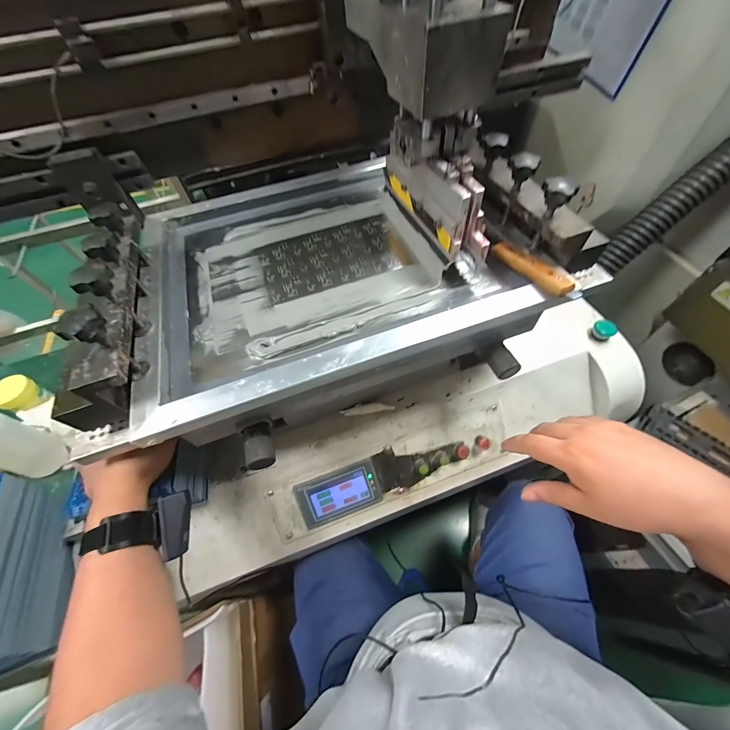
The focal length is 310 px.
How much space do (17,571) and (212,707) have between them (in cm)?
36.5

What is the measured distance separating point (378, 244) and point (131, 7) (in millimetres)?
428

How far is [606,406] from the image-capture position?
0.59 metres

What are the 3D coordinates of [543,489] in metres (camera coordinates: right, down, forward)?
(0.175, 0.123, 0.306)

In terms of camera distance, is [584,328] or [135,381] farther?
[584,328]

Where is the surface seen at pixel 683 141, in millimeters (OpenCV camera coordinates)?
(705, -495, 687)

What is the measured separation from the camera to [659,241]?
0.94 meters

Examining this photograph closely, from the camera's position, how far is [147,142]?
0.47 m

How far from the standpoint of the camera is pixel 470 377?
1.865 ft

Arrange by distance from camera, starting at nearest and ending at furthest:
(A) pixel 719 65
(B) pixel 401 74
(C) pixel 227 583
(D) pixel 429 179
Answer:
1. (B) pixel 401 74
2. (D) pixel 429 179
3. (C) pixel 227 583
4. (A) pixel 719 65

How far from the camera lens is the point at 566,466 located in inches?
11.06

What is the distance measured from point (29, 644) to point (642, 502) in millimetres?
680

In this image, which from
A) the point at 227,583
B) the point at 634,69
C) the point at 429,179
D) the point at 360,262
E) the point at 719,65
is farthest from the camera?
the point at 634,69

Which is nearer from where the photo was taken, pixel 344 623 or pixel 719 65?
pixel 344 623

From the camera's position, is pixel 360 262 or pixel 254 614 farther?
pixel 254 614

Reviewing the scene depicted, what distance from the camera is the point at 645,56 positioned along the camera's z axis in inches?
26.21

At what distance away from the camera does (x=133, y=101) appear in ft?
1.42

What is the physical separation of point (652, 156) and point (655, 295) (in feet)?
1.43

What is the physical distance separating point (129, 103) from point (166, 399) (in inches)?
16.89

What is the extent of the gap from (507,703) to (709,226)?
1163 mm

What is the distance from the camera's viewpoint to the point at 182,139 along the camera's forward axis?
0.48 metres

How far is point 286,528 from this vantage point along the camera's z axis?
20.89 inches

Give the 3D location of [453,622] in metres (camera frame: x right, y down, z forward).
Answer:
(0.108, 0.314, 0.378)
